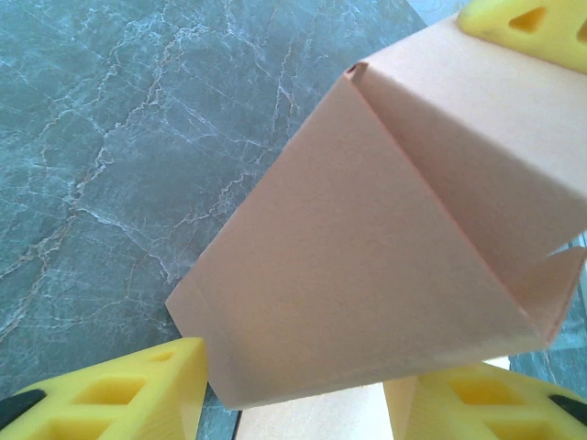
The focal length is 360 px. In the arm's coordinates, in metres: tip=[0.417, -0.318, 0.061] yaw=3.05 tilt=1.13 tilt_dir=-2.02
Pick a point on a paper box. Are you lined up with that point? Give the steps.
Paper box: at (386, 254)
Where the gripper would land if lowered vertically: (293, 354)
Gap right in the picture ≈ -0.014 m, after correcting for the viewing angle (in raw pixels, the point is right of the landing spot)
Gap up in the picture ≈ 0.006 m
Picture right, in the arm's axes = (cos(yaw), sin(yaw)) = (cos(3.05), sin(3.05)) = (-0.996, 0.091)
Picture up, in the arm's axes = (-sin(yaw), cos(yaw)) = (-0.091, -0.996)
Move = gap right · picture right + gap up · picture up = -0.014 · (-0.996, 0.091) + 0.006 · (-0.091, -0.996) = (0.013, -0.007) m
New position = tip + move = (0.417, -0.318) + (0.013, -0.007) = (0.430, -0.325) m
Length of the move = √(0.013² + (-0.007)²) = 0.015 m
Lined up (within 0.02 m)? 0.015 < 0.02, so yes
